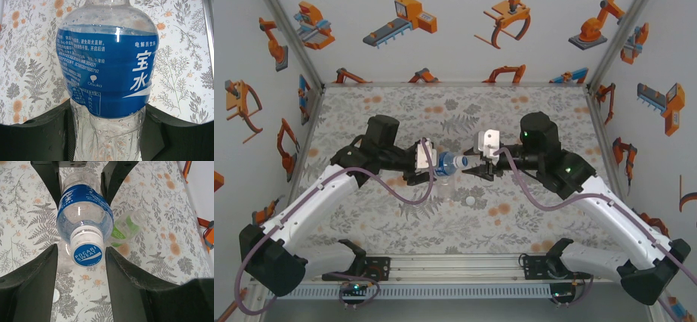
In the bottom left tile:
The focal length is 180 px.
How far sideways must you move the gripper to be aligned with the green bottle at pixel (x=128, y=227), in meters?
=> right: 0.10 meters
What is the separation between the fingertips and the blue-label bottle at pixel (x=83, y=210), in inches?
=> approximately 2 inches
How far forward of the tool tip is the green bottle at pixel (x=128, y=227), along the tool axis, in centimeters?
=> approximately 18 centimeters
